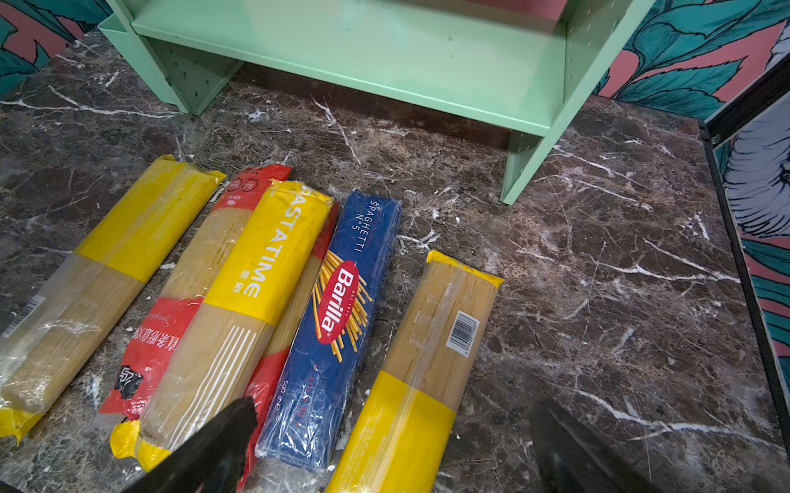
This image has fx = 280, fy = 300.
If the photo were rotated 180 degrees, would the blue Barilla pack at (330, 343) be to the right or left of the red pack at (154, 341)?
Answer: left
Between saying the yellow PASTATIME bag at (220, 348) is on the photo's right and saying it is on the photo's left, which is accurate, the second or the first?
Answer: the second
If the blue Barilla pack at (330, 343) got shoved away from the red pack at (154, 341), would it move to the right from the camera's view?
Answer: yes
